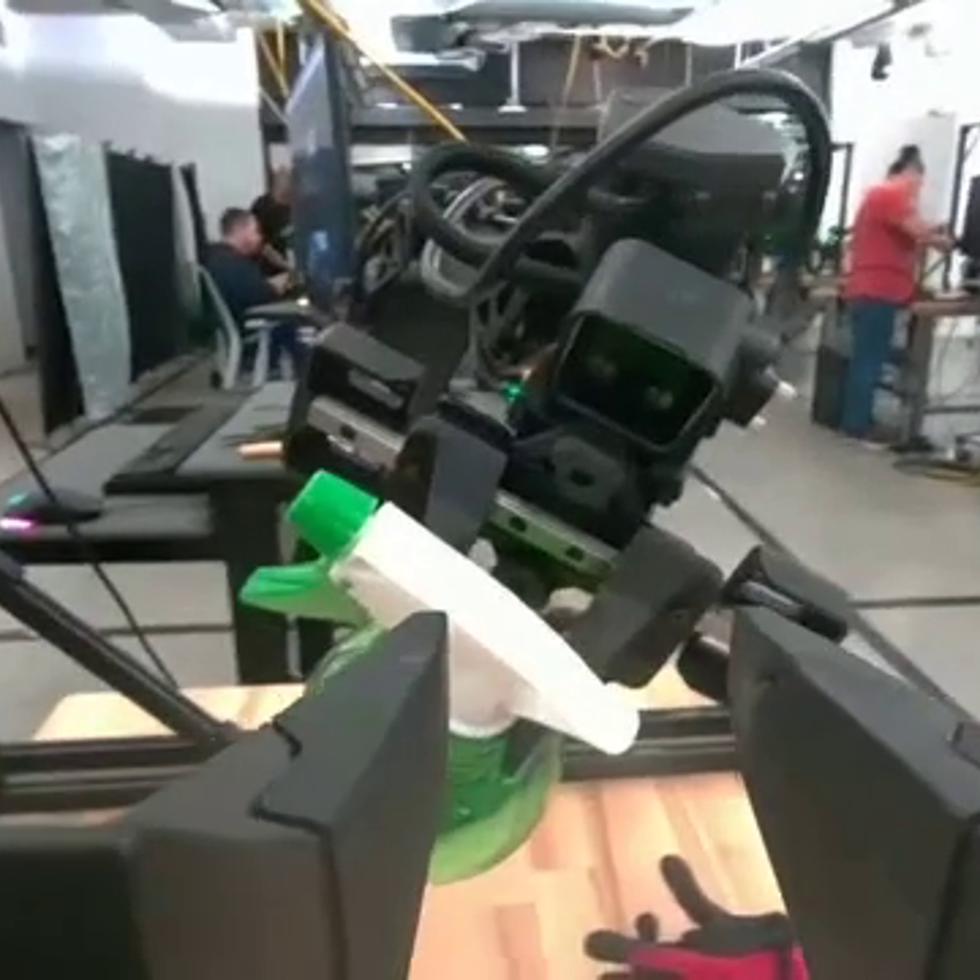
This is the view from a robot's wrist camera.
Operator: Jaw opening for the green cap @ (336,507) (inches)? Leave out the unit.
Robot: 0.6
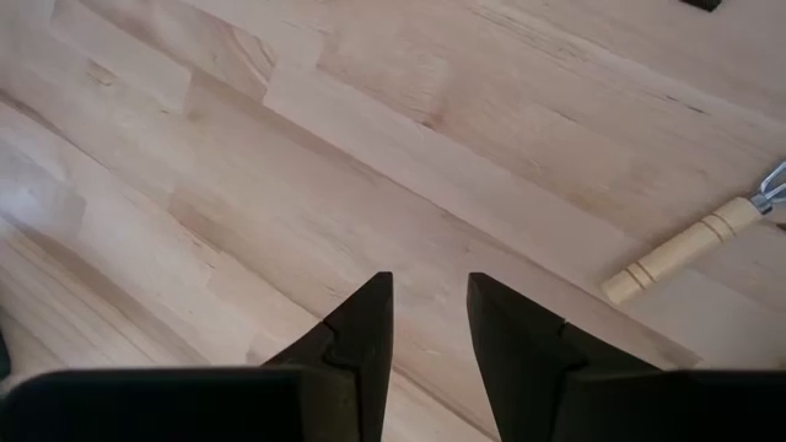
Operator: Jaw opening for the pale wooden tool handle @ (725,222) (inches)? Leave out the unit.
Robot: 0.7
